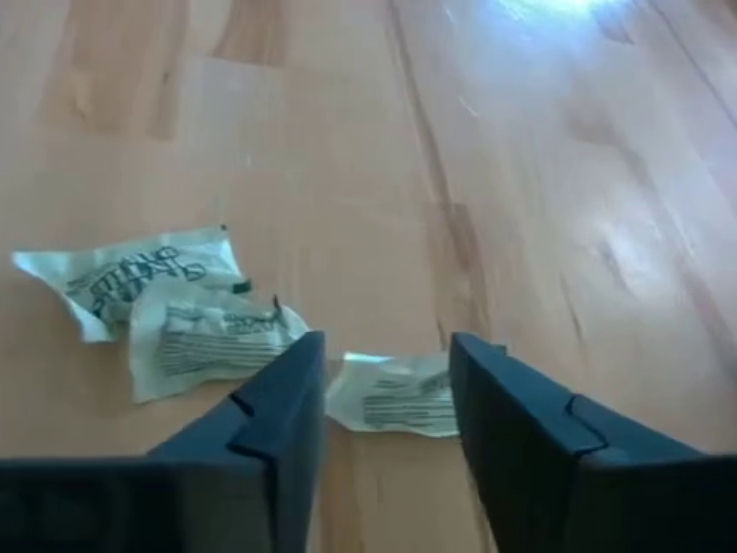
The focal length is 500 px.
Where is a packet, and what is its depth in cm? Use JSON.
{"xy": [206, 337], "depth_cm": 13.0}
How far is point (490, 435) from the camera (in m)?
0.084
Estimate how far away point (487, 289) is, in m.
0.177
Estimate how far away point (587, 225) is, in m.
0.210
